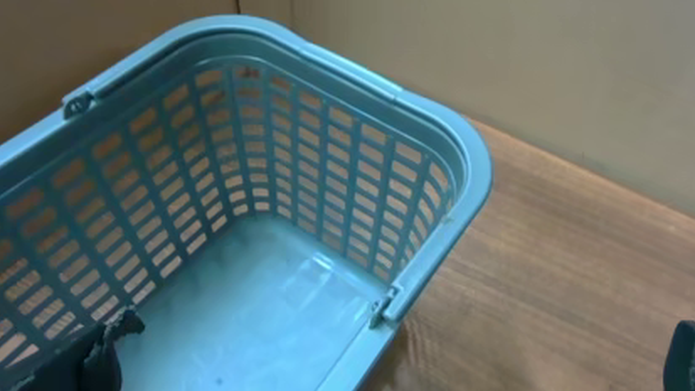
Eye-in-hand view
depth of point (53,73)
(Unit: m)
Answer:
0.611m or so.
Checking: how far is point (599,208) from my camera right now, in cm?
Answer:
Its depth is about 71.8cm.
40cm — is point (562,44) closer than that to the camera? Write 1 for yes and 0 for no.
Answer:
0
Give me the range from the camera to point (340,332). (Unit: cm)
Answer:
I'd estimate 58.3cm.
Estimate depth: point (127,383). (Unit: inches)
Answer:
21.7in from the camera.
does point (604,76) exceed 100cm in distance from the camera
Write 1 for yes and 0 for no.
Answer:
0
